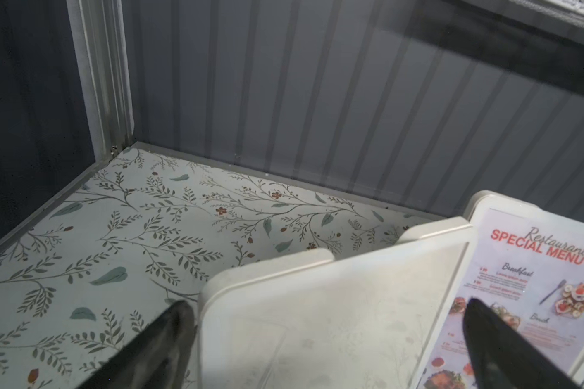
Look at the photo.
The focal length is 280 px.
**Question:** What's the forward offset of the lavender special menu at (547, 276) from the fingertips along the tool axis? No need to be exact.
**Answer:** 9cm.

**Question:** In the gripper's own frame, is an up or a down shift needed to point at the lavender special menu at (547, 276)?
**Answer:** Down.

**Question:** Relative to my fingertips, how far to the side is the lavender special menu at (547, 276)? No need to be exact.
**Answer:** Right by 18cm.

